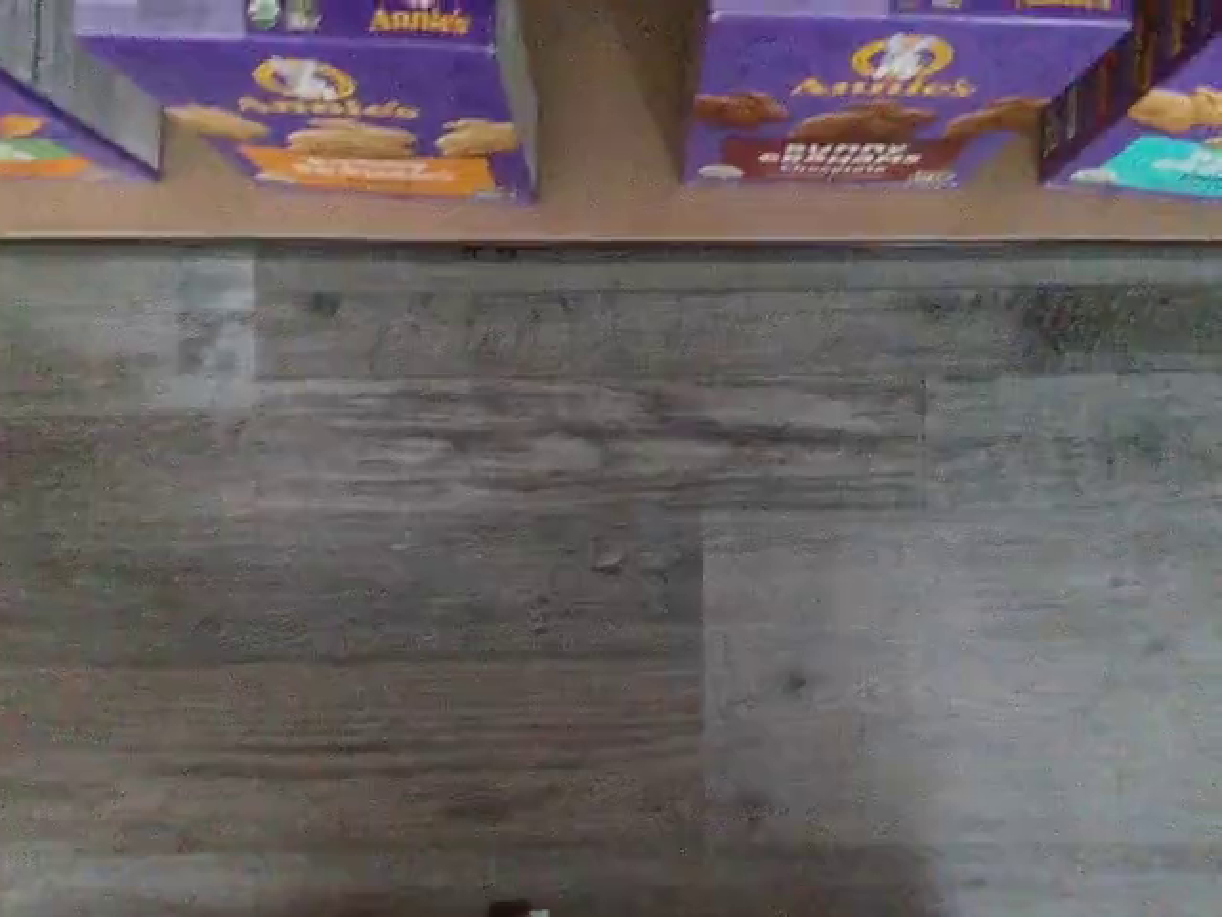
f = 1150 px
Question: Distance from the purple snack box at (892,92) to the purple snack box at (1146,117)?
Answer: Around 0.118 meters, point to point.

